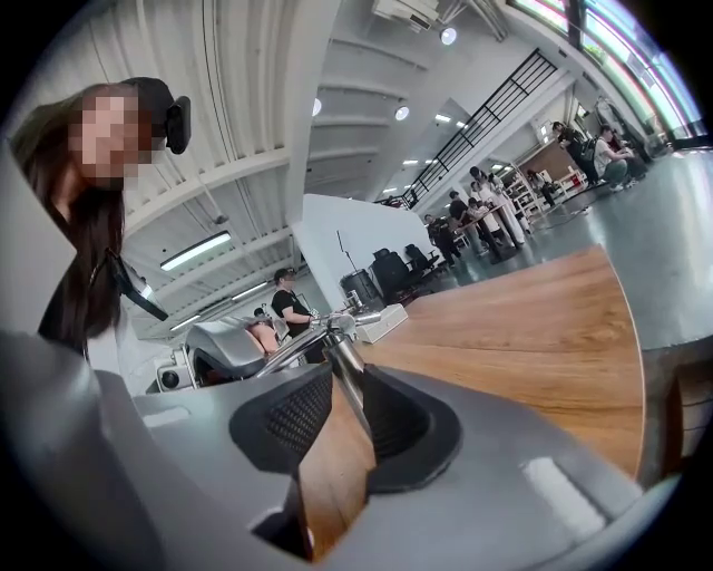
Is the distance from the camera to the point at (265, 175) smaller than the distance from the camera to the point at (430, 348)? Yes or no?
No
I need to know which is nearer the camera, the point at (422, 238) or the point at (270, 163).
The point at (270, 163)
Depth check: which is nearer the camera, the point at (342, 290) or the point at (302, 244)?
The point at (302, 244)
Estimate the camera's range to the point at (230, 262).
Approximately 3.05 m
